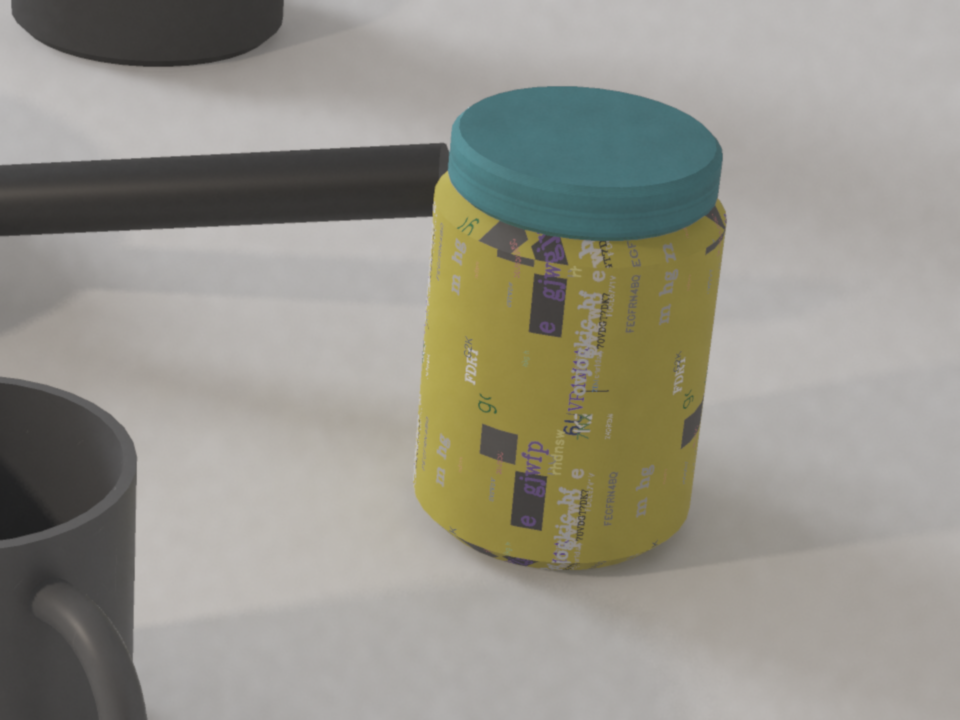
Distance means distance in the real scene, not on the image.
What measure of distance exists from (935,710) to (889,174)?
0.348 meters

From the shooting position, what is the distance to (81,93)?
1006mm

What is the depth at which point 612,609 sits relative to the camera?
2.355 feet

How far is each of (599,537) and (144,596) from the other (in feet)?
0.398

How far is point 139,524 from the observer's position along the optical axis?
2.421 ft

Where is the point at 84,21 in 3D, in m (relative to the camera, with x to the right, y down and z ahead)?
(-0.150, -0.128, 1.025)

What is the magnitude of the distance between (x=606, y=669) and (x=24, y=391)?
166 mm

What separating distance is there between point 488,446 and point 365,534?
0.050 metres

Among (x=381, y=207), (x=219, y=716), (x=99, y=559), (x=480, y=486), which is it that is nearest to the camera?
(x=99, y=559)

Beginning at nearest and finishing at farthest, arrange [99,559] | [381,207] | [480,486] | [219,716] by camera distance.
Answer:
[99,559]
[219,716]
[480,486]
[381,207]

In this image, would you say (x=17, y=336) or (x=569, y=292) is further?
(x=17, y=336)

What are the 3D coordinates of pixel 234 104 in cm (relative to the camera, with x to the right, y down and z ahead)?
(-9.1, -9.5, 100.8)

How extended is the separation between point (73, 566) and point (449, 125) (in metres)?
0.446

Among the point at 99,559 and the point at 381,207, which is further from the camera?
the point at 381,207

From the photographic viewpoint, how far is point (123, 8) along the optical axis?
3.344ft

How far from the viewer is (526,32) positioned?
43.27 inches

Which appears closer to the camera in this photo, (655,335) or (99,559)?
(99,559)

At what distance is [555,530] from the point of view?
0.721m

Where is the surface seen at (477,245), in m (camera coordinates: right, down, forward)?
(-0.001, -0.029, 0.695)

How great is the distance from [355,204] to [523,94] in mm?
84

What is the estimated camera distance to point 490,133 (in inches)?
27.79

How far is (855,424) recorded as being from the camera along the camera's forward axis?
2.693 ft

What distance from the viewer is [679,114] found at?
28.64 inches
